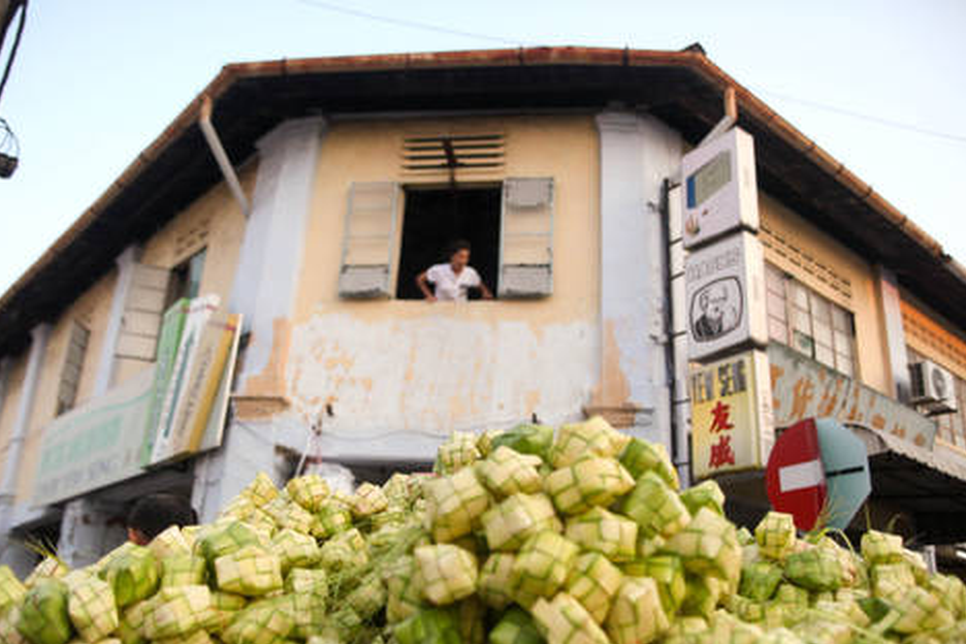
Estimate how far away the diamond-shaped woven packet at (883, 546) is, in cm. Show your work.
Edge pixels: (859, 548), (906, 548)
Physical span ~ 10.7 cm
Span in the image = 906 - 859 = 47 px
Focal length ~ 790 px
Depth = focal length * physical span / span in the image = 790 * 10.7 / 47 = 179.9 cm
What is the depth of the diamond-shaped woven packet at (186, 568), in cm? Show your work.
Edge pixels: (161, 571), (206, 571)
Physical span ~ 9.1 cm
Span in the image = 206 - 161 = 45 px
Depth = focal length * physical span / span in the image = 790 * 9.1 / 45 = 159.8 cm
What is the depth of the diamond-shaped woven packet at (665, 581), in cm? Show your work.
Edge pixels: (648, 557), (678, 611)
Physical span ~ 10.3 cm
Span in the image = sqrt((678 - 648)**2 + (611 - 557)**2) = 62 px
Depth = focal length * physical span / span in the image = 790 * 10.3 / 62 = 131.2 cm
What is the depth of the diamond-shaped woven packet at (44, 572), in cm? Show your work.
Edge pixels: (25, 582), (68, 568)
Physical span ~ 10.2 cm
Span in the image = sqrt((68 - 25)**2 + (582 - 568)**2) = 45 px
Depth = focal length * physical span / span in the image = 790 * 10.2 / 45 = 179.1 cm
